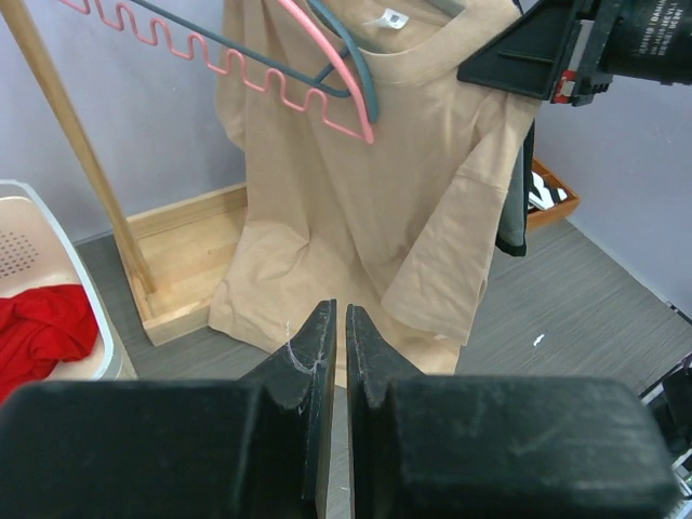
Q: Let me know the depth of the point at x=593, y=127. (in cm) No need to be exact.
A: 84 centimeters
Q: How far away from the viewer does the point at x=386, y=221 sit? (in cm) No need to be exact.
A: 48 centimeters
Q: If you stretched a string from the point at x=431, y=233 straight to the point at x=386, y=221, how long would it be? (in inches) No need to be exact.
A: 5 inches
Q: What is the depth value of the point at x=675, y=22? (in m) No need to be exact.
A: 0.23 meters
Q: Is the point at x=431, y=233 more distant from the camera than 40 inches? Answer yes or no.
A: no
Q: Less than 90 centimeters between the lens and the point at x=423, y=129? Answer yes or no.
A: yes
